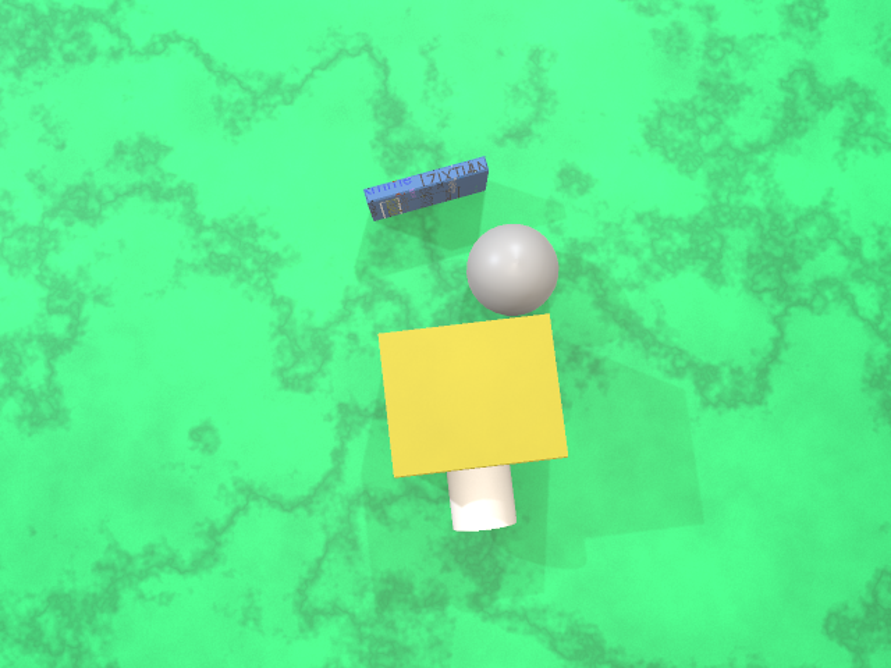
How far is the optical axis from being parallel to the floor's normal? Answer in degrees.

6

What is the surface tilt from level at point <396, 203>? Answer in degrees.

90

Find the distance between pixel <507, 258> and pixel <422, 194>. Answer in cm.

5

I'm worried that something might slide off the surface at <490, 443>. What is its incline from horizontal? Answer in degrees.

0

